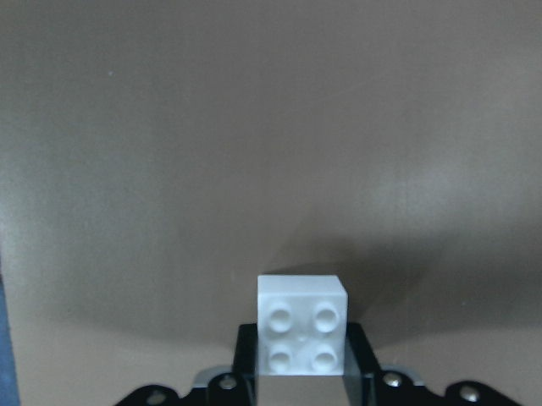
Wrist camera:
Distance of pixel 235,147 from the lens?
(A) 5 cm
(B) 9 cm
(C) 16 cm
(D) 3 cm
(C) 16 cm
By what amount is pixel 135,374 deeper than pixel 398,19? No need to be exact.
3 cm
Depth to pixel 242,75, please.
(A) 10 cm
(B) 16 cm
(C) 25 cm
(D) 6 cm
(B) 16 cm
Where along the depth axis is pixel 254,316, counting from the camera?
(A) 18 cm
(B) 12 cm
(A) 18 cm
I want to know how far pixel 201,241 is from the camera.
(A) 27 cm
(B) 17 cm
(C) 42 cm
(B) 17 cm
Under 33 cm from the camera, pixel 94,259?
(A) No
(B) Yes
(B) Yes
